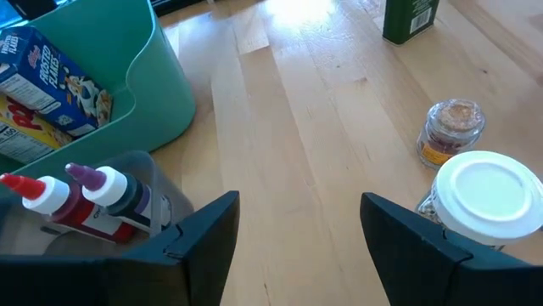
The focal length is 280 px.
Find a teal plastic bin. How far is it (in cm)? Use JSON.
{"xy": [106, 33], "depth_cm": 36.1}
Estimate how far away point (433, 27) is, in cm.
33.5
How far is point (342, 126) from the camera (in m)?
0.294
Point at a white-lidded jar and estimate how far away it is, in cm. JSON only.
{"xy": [484, 200], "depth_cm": 12.7}
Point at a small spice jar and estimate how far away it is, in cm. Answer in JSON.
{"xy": [451, 132], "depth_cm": 20.7}
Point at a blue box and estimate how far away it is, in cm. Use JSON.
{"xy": [44, 81], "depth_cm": 29.6}
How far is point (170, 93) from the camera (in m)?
0.293
